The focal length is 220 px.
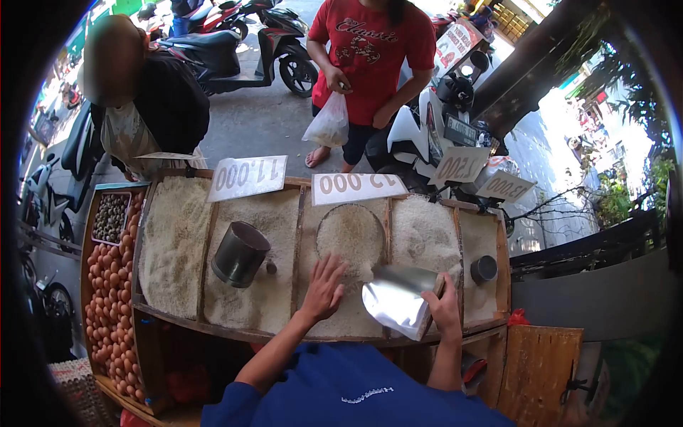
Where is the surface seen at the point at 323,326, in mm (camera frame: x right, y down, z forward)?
(-84, 332, 636)

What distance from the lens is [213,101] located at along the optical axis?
5.230 ft

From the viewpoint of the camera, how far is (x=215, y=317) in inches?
21.07

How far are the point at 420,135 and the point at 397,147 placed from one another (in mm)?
214

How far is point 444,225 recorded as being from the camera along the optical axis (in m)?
0.732

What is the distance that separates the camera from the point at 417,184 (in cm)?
136.0

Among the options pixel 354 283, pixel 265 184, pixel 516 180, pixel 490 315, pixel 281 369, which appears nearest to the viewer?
pixel 281 369

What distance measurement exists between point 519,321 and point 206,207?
123.8cm

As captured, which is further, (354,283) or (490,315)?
(490,315)

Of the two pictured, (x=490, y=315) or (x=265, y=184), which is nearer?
(x=265, y=184)

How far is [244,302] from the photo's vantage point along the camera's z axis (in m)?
0.594

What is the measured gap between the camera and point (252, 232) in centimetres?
60.2

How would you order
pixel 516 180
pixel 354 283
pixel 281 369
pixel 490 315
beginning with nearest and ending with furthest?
pixel 281 369
pixel 354 283
pixel 516 180
pixel 490 315

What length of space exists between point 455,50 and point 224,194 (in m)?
2.122

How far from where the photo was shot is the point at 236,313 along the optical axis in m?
0.569

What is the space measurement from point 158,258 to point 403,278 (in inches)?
29.06

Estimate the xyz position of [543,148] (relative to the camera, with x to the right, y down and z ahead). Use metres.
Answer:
(3.758, -1.417, 2.791)

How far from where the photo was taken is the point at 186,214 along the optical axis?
1.878 ft

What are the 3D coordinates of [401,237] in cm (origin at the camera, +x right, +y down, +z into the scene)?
(16.9, 5.2, 70.4)

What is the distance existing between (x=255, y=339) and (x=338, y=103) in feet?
2.799

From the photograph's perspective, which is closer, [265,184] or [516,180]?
[265,184]

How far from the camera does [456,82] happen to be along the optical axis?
31.53 inches

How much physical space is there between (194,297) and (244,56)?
8.825 feet
